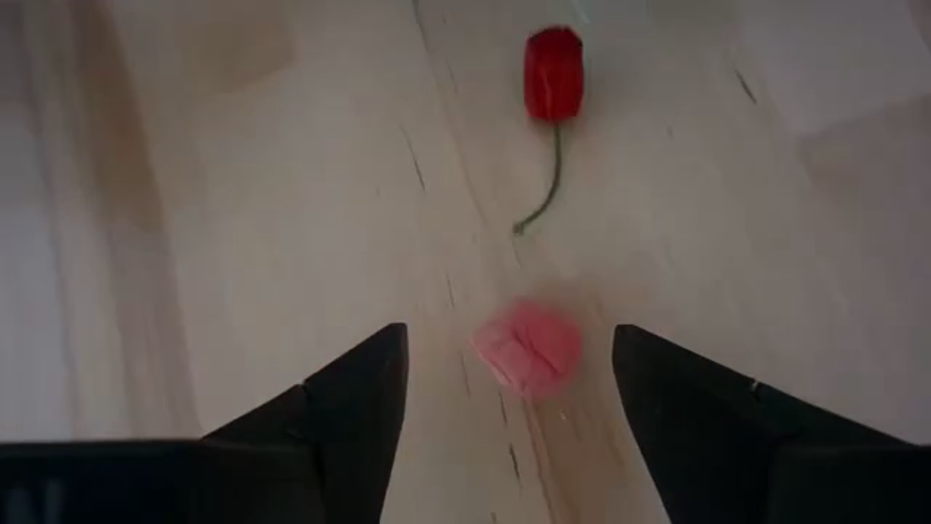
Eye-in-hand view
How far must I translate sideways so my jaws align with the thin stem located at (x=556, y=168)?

right by 17 mm

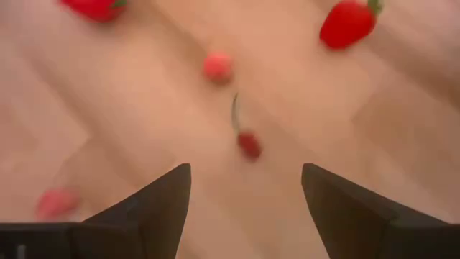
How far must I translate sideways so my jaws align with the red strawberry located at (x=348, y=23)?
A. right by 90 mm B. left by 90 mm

A. right by 90 mm

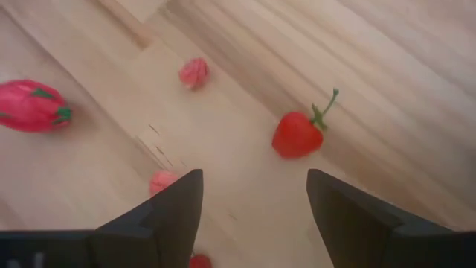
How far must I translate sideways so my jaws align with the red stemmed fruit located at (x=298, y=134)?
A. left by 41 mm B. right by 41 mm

B. right by 41 mm

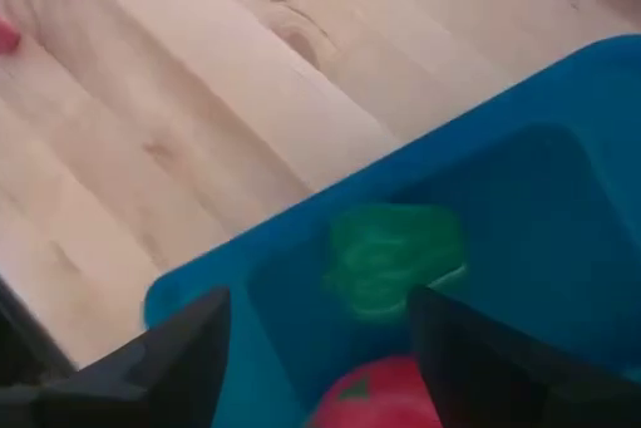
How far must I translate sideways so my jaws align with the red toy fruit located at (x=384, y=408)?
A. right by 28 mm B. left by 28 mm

A. right by 28 mm

